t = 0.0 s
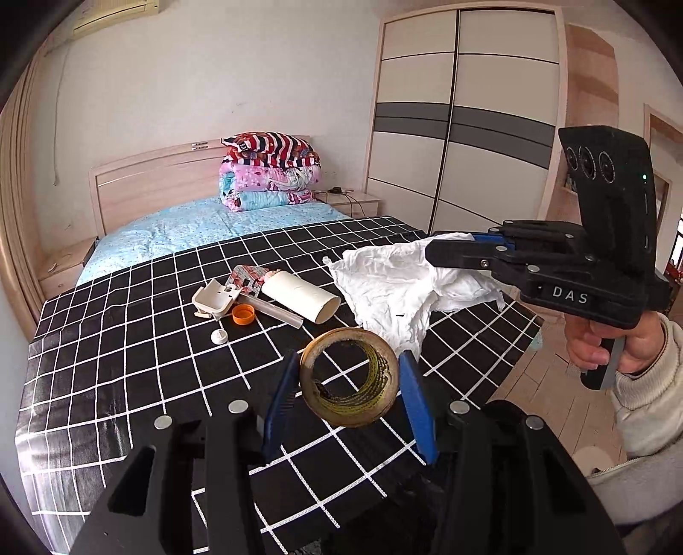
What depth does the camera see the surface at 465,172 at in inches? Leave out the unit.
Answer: 62.6
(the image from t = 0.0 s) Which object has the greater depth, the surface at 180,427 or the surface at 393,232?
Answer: surface at 393,232
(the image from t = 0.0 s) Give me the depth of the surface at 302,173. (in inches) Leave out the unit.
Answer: 64.2
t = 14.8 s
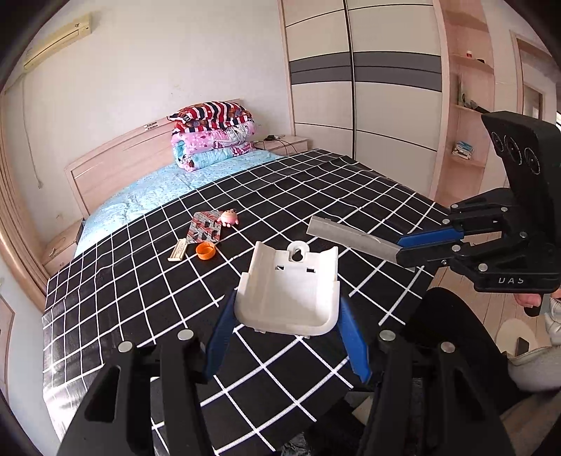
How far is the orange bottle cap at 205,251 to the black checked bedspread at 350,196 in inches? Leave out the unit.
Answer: 11.4
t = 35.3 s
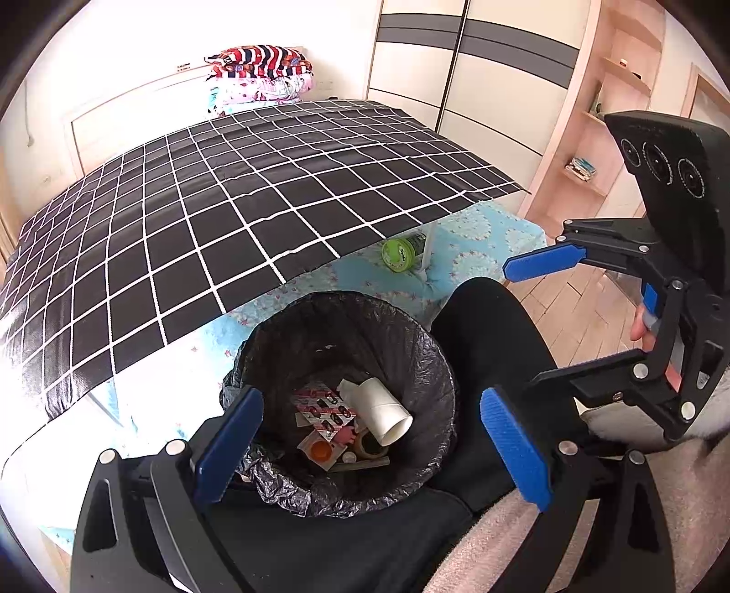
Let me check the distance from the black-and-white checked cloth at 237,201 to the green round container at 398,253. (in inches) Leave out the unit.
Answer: 14.5
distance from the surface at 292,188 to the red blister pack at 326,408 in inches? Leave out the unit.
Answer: 11.4
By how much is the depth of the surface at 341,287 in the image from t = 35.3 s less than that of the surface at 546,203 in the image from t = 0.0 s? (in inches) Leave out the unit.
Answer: 24.9
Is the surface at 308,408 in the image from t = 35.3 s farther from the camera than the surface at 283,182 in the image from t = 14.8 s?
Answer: no
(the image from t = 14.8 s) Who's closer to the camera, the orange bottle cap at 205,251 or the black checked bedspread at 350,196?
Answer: orange bottle cap
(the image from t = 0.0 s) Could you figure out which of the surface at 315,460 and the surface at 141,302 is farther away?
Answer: surface at 141,302
